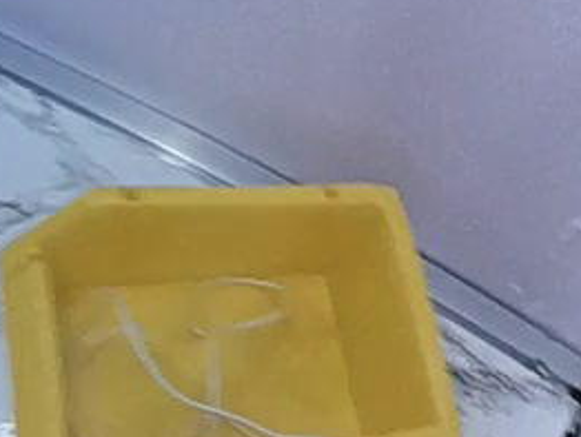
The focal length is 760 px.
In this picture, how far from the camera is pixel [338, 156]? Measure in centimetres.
41.2 centimetres
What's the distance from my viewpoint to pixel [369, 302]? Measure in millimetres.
359 millimetres
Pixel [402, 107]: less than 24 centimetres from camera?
nope
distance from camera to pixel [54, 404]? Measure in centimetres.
28.7 centimetres
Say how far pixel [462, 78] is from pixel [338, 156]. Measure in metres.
0.093 metres
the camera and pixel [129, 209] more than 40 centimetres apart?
nope
